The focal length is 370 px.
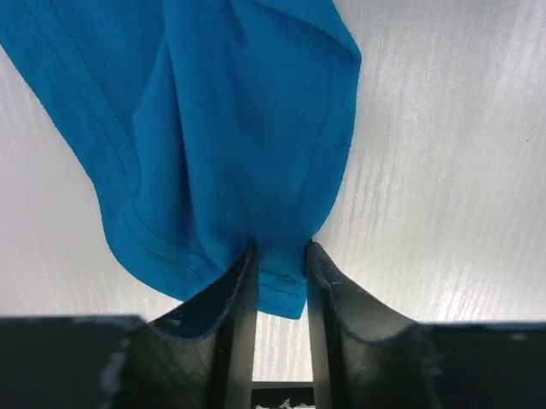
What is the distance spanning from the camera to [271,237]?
137 mm

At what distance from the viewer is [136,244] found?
0.139m

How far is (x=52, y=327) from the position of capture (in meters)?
0.034

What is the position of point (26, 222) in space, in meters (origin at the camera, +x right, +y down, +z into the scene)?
(-0.094, 0.007, 0.144)

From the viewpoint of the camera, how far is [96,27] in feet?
0.359

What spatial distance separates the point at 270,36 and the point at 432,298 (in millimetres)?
126

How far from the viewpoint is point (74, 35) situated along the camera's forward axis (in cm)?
11.1

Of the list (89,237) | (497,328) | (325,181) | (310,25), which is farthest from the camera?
(89,237)

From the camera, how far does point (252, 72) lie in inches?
4.39

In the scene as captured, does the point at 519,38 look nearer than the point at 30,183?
Yes

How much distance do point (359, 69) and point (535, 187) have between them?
0.267 ft

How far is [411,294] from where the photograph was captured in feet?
0.516

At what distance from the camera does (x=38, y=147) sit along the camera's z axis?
130 mm

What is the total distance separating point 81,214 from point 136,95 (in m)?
0.054

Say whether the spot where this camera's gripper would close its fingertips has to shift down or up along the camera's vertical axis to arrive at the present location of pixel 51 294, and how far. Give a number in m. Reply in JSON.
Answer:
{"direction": "down", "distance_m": 0.020}

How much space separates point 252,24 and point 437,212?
9.3cm

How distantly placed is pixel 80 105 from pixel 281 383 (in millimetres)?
154

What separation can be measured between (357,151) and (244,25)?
0.177 feet

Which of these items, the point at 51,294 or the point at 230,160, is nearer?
the point at 230,160

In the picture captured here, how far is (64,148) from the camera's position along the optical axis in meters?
0.129

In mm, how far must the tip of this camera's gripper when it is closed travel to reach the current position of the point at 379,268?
41

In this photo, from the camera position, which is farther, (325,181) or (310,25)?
(325,181)

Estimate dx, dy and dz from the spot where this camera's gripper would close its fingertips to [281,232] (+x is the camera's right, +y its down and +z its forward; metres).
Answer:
(-0.001, -0.009, -0.014)

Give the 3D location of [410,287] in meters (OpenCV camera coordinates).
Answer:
(0.059, 0.036, 0.156)

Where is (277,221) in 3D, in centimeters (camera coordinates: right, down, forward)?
(0.2, 0.6, 13.3)

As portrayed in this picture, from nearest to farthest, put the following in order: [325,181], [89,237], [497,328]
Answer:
1. [497,328]
2. [325,181]
3. [89,237]

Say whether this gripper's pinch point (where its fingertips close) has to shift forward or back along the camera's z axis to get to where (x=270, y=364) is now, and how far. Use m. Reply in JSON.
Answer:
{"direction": "forward", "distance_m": 0.030}
